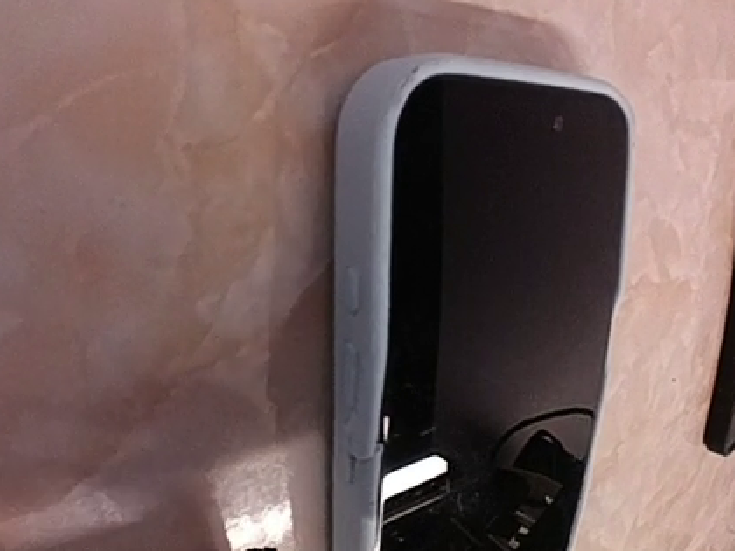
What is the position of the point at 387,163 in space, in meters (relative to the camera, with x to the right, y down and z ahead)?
(0.003, -0.016, 0.087)

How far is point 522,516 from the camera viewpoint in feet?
0.436

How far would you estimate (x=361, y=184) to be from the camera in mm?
89

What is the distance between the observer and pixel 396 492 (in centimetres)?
10.3

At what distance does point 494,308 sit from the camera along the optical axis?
0.358ft

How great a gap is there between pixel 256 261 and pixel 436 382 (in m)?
0.037

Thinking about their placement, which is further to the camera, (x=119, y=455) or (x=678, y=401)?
(x=678, y=401)

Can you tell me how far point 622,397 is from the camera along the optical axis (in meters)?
0.180

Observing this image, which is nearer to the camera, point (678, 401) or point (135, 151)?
point (135, 151)

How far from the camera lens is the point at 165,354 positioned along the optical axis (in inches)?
3.36

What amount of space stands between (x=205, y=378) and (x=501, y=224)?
0.056m

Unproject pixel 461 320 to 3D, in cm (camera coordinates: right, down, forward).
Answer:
(1.6, 0.8, 10.4)

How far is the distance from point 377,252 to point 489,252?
0.081 feet

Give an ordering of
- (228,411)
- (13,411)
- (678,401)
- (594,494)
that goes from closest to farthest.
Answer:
(13,411), (228,411), (594,494), (678,401)

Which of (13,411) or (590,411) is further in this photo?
(590,411)

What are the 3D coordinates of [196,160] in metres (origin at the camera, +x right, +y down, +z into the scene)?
(-0.024, -0.016, 0.082)

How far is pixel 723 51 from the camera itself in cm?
18.8

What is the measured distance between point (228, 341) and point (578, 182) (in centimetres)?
7.5

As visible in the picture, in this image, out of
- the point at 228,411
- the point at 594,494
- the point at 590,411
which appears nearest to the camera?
the point at 228,411

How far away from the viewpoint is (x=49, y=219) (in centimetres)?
7.1

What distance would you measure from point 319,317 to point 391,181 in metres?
0.026

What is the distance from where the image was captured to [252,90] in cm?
8.5

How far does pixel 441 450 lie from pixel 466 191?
4.6cm
